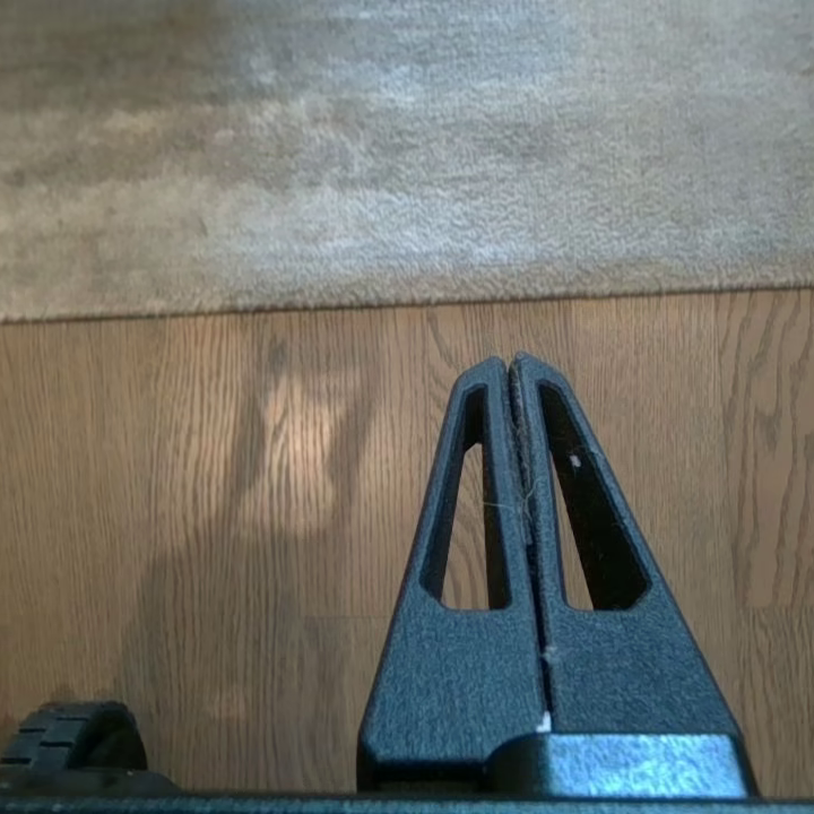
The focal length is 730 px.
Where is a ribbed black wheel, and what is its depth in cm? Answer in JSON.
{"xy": [72, 736], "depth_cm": 52.8}
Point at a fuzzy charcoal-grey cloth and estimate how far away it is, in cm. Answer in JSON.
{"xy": [193, 154], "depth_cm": 66.3}
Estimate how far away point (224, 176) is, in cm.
66.0
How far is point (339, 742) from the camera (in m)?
0.615
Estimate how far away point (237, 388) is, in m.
0.651
